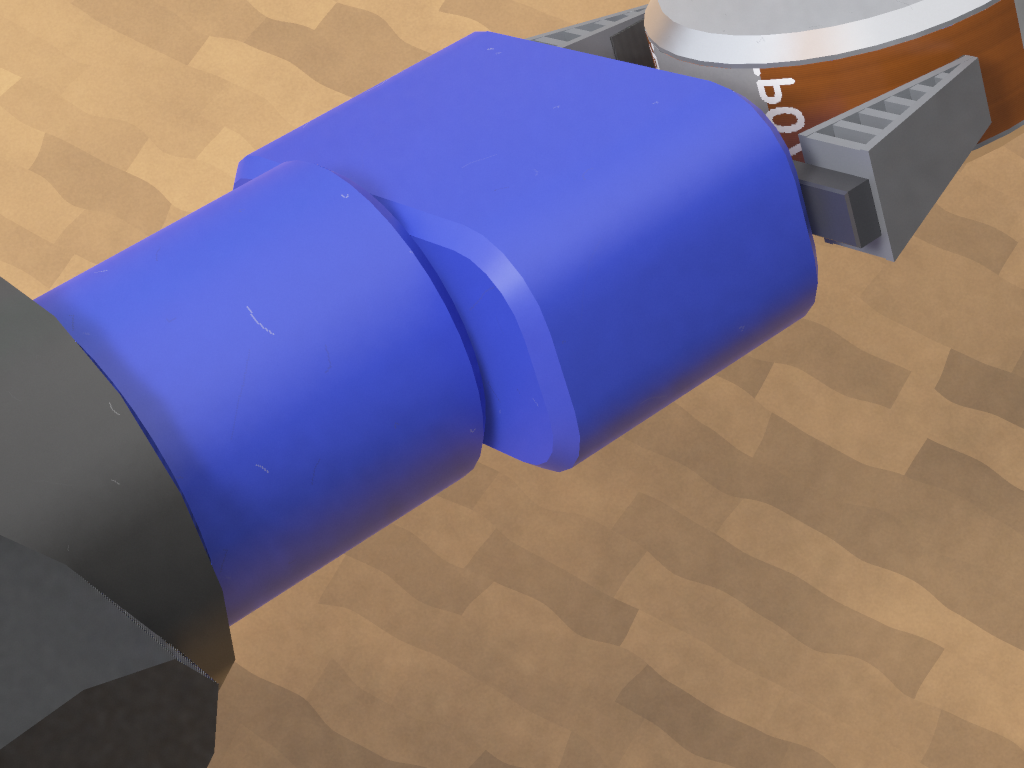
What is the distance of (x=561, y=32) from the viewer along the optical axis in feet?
1.734

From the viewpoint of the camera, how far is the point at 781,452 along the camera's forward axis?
627 mm

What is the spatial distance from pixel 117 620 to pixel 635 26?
0.675 ft

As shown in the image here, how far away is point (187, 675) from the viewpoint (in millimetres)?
385

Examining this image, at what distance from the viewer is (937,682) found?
0.599m

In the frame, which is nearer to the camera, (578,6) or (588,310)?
(588,310)

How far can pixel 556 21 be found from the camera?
686 millimetres

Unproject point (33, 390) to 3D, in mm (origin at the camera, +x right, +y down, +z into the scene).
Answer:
(-75, 1, 390)

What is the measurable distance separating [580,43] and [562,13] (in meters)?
0.169

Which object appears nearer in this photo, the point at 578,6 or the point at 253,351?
the point at 253,351

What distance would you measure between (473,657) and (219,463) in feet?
0.689

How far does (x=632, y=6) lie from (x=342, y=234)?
0.283 metres

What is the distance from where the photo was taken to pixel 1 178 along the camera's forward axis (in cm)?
66.6

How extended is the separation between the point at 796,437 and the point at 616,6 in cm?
13.9

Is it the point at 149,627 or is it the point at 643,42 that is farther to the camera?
the point at 643,42

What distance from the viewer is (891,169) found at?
43.8cm

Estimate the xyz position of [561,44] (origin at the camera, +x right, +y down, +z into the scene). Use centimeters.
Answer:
(1.0, -7.1, 52.0)

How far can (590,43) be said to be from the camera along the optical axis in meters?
0.522

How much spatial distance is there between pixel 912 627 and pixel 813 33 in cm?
19.1

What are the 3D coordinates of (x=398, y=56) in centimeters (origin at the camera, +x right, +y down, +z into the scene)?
(-3.1, -9.0, 68.1)

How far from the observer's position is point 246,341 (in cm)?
41.0

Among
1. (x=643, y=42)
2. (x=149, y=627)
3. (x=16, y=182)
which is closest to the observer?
(x=149, y=627)

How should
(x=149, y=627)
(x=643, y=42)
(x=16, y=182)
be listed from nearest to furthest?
(x=149, y=627) → (x=643, y=42) → (x=16, y=182)
